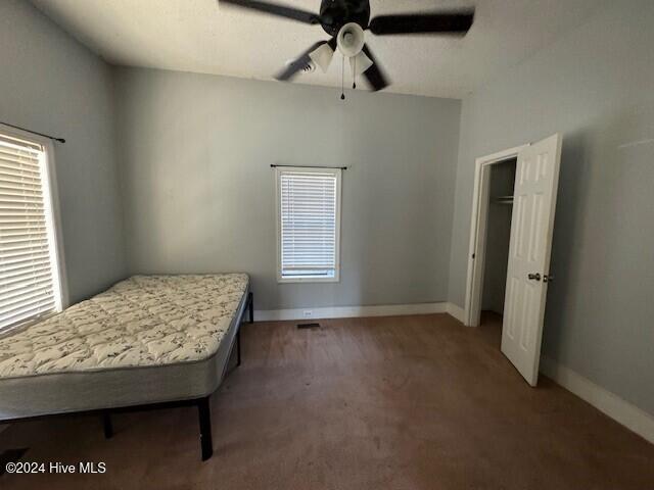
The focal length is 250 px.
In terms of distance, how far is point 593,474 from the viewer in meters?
1.33

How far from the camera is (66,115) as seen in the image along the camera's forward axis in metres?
2.03

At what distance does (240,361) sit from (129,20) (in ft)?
9.56

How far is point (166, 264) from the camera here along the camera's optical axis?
2.87 metres

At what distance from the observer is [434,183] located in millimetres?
3227

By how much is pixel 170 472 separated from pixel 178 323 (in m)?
0.78

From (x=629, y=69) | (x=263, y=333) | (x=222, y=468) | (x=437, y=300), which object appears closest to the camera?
(x=222, y=468)

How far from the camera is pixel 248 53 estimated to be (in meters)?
2.30

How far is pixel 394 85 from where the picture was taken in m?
2.82

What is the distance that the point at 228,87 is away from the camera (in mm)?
2732

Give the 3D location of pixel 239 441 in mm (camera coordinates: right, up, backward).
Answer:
(-523, -1177, -1492)

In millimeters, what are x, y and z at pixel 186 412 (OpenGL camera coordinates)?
(-965, -1155, -1713)

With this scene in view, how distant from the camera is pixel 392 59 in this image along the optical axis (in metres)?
2.33

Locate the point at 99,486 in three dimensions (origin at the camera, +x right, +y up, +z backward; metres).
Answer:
(-1.13, -1.21, -1.24)

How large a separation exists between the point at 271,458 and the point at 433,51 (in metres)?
3.26

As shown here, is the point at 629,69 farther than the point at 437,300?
No

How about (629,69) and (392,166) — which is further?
(392,166)

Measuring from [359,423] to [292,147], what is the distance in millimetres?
2706

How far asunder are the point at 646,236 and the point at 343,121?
2.68 meters

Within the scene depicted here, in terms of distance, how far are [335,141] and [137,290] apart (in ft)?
8.52

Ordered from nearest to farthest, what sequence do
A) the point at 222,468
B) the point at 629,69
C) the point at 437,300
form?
the point at 222,468 → the point at 629,69 → the point at 437,300

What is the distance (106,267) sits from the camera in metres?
2.48

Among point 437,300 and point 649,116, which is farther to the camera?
point 437,300
